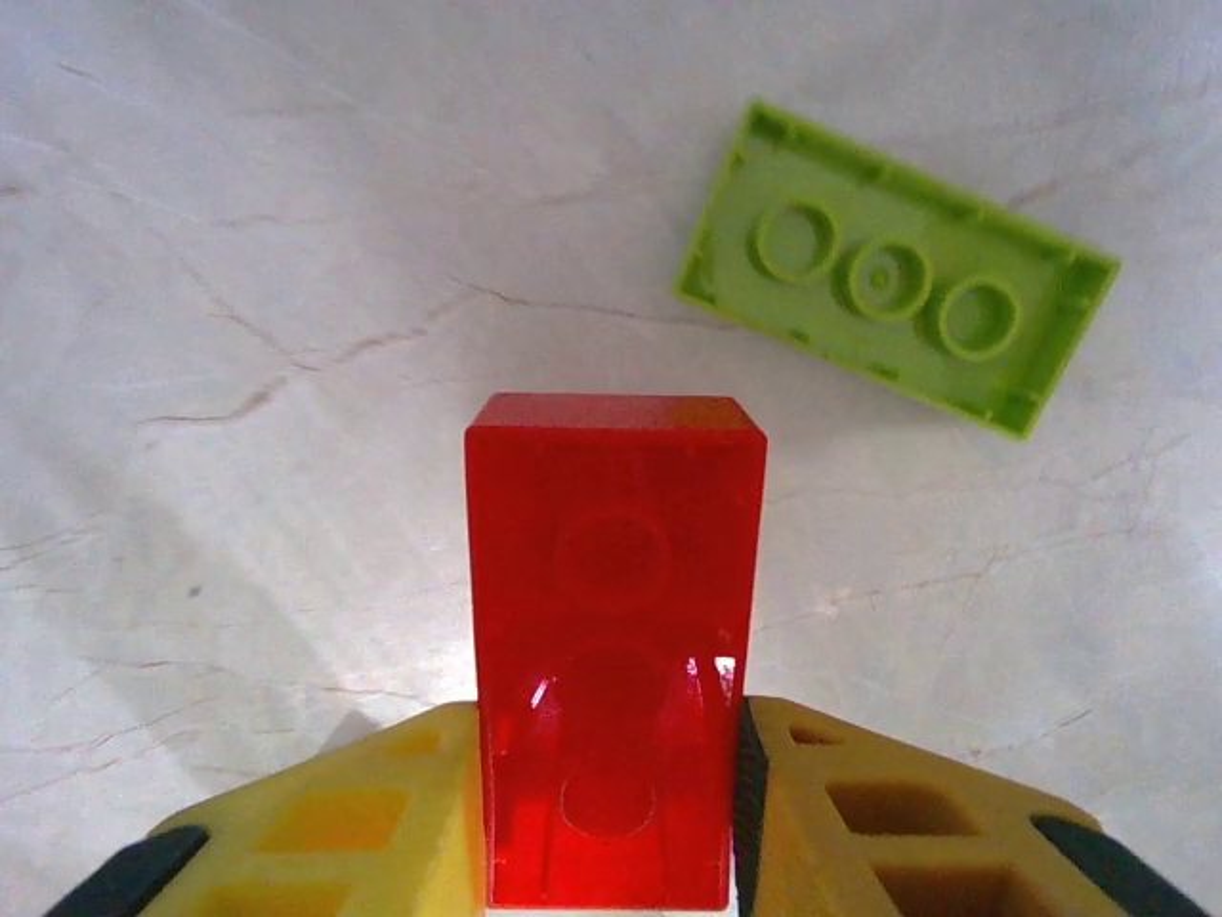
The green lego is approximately 3.1 centimeters in width.
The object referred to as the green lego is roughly 6.3 centimeters long.
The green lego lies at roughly 12.3 centimeters from the camera.
